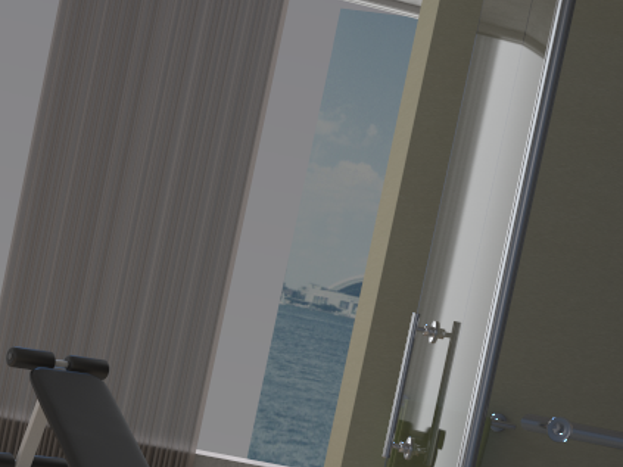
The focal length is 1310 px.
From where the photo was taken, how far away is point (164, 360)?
263 inches

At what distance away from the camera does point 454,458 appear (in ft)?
7.54

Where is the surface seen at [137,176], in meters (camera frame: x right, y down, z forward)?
(-0.89, -0.29, 6.71)

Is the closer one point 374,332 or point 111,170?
point 374,332

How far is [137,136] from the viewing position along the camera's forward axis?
6698 mm

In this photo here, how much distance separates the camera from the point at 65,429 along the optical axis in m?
4.79

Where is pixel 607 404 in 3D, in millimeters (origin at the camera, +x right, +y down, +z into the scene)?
(524, 302, 2297)

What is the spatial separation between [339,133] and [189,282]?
3157 cm

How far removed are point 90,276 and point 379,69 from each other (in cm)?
3184

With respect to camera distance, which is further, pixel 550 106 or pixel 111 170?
pixel 111 170

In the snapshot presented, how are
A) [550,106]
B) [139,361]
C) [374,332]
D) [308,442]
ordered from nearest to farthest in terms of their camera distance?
[550,106] → [374,332] → [139,361] → [308,442]

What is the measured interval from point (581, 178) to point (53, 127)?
468cm

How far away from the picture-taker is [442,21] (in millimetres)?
3141

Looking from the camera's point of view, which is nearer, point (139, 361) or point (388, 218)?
point (388, 218)

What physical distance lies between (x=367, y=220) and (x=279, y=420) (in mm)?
6328

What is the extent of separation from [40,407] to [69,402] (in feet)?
0.97

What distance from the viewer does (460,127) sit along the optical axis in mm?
2786

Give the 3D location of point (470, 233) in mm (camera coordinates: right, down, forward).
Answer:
(306, 1, 2525)

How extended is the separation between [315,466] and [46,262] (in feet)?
102

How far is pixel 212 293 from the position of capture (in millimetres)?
6724

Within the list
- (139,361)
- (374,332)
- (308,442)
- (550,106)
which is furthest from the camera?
(308,442)

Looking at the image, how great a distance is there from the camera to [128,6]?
21.9ft

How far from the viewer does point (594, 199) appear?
230cm
